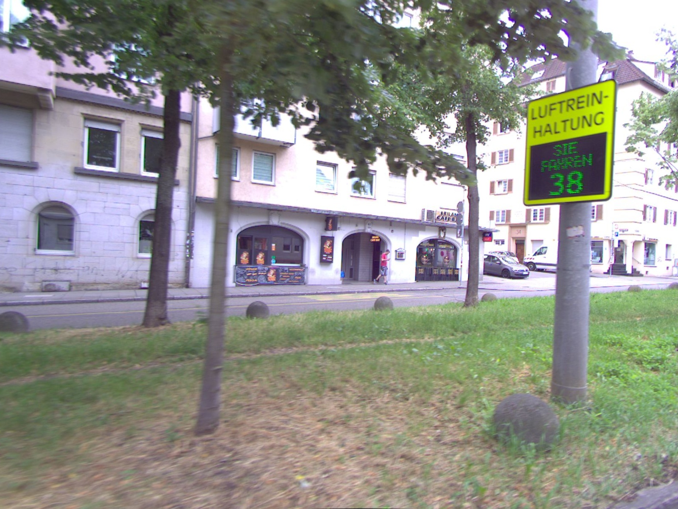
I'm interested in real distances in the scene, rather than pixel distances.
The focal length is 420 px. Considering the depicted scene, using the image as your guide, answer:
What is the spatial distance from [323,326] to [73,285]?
12558 millimetres

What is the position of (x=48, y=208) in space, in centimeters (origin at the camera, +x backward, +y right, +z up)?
(-1531, -1019, 154)

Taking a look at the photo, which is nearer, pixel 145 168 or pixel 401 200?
pixel 145 168

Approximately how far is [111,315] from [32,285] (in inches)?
282

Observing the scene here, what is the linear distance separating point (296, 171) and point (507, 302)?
11872mm

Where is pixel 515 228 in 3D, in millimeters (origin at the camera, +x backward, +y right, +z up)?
(-41236, 17881, 2516)

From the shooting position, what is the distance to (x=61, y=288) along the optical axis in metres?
14.9

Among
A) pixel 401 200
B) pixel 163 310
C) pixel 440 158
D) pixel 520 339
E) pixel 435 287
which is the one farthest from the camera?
pixel 401 200

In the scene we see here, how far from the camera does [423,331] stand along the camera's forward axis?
701 centimetres

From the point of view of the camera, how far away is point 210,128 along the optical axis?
2.95 metres

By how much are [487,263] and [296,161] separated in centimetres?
1607

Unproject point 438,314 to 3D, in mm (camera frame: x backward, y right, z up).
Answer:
(-7949, 1936, -1108)

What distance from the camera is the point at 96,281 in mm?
15698

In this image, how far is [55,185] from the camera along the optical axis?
1510cm

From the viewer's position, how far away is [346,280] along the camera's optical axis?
19.7 m

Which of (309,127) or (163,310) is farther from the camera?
(163,310)

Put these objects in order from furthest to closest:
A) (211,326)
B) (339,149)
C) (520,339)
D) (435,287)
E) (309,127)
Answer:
1. (435,287)
2. (211,326)
3. (520,339)
4. (309,127)
5. (339,149)

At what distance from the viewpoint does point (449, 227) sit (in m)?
23.6

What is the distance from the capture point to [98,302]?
12255mm

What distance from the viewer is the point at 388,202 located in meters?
21.6

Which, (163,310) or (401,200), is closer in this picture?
(163,310)

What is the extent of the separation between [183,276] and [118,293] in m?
3.24

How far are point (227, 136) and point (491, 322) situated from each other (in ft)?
20.8
